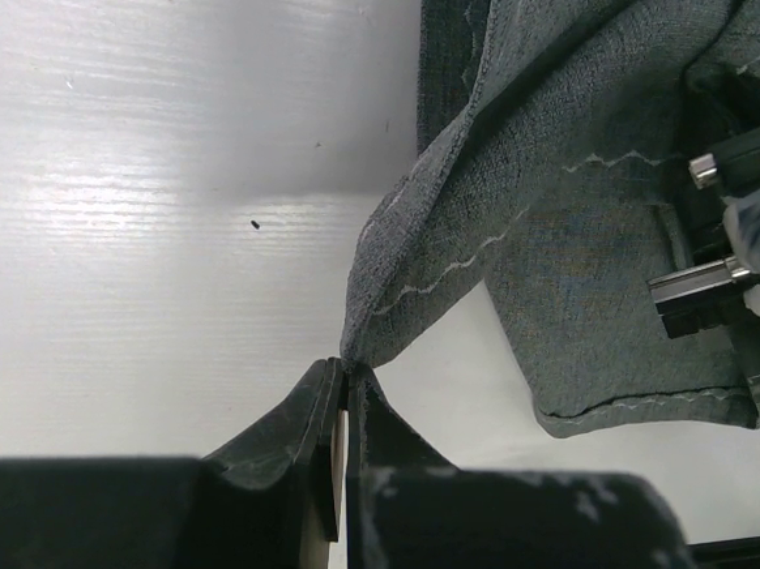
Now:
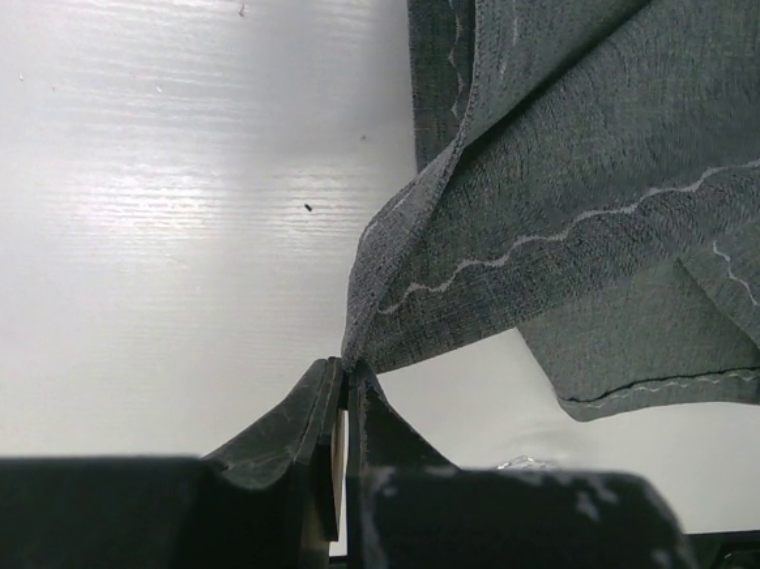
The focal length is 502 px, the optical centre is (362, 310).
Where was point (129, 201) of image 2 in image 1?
[40, 218]
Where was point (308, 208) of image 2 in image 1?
[256, 225]
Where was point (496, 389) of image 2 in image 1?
[466, 416]
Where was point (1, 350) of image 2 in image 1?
out of view
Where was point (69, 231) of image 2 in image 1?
out of view
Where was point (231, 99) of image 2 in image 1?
[160, 99]
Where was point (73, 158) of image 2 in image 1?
out of view
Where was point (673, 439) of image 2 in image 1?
[645, 458]
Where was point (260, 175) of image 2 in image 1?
[198, 188]
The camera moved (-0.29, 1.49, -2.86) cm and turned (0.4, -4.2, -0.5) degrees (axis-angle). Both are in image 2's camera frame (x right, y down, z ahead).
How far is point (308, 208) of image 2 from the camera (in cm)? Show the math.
Same point in image 1: (256, 225)
Lens distortion: small
Without the rotation = (256, 225) rotated by (-0.4, 4.2, 0.5) degrees = (295, 229)
Shift in y = 229 - 208 = 21 px
Pixels from centre = 229 - 310 = -81 px
Depth = (focal length * move down - pixels from centre * move ahead) / shift = (502 * 1.49 - (-81) * (-2.86)) / 21 = (747.98 - 231.66) / 21 = 516.32 / 21 = 24.6 cm
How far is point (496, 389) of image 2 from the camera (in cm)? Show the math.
Same point in image 1: (466, 416)
Lens distortion: small
Without the rotation = (466, 416) rotated by (-0.4, 4.2, 0.5) degrees = (504, 423)
Shift in y = 423 - 389 = 34 px
Pixels from centre = 423 - 310 = 113 px
Depth = (focal length * move down - pixels from centre * move ahead) / shift = (502 * 1.49 - 113 * (-2.86)) / 34 = (747.98 - (-323.18)) / 34 = 1071.16 / 34 = 31.5 cm
